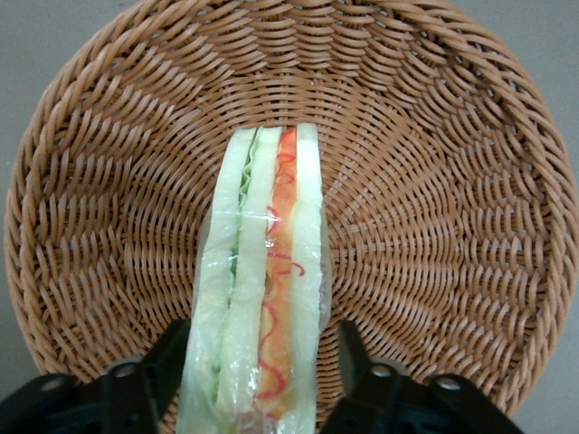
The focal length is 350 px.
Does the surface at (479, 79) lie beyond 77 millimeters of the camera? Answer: Yes.
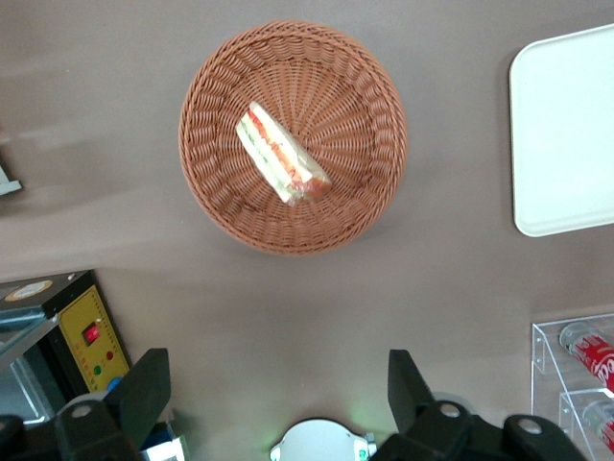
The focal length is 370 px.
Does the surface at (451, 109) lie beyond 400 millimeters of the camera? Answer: Yes.
